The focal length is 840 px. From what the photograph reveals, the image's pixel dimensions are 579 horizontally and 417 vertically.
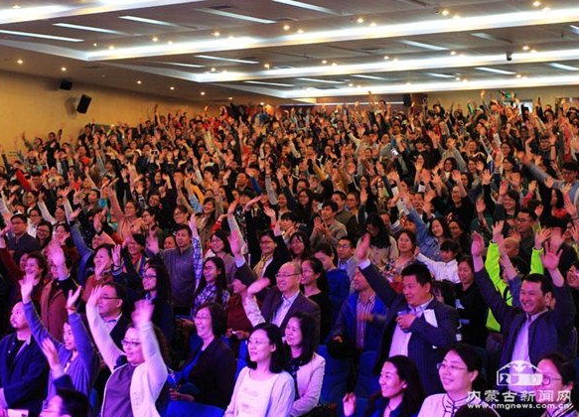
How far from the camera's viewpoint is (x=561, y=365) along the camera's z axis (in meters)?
3.55

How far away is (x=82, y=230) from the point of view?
8.53 m

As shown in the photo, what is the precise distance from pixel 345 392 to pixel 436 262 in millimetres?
1552

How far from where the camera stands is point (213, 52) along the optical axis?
15179 mm

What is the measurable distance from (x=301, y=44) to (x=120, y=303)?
10.2 metres

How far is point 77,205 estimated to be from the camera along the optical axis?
9293mm

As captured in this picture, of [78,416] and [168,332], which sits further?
[168,332]

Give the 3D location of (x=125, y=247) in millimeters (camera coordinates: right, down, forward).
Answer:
(-1262, 302, 6482)

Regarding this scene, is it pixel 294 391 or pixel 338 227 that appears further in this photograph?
pixel 338 227

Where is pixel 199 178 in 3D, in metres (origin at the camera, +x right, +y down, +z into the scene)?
(-1.18, -0.39, 10.95)

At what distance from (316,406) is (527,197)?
405cm

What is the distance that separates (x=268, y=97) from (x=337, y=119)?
708 cm

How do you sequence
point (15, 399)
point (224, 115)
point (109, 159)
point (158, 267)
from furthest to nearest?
1. point (224, 115)
2. point (109, 159)
3. point (158, 267)
4. point (15, 399)

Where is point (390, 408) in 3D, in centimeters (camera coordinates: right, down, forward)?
(44, 87, 368)

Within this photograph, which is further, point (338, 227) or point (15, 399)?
point (338, 227)

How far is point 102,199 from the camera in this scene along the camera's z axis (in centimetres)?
1032

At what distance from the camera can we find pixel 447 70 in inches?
736

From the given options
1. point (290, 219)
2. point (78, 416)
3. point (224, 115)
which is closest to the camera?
point (78, 416)

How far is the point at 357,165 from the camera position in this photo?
424 inches

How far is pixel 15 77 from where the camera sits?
18.2m

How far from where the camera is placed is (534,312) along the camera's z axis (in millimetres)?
4232

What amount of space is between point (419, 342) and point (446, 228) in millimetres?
2469

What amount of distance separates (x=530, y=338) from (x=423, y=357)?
54 centimetres
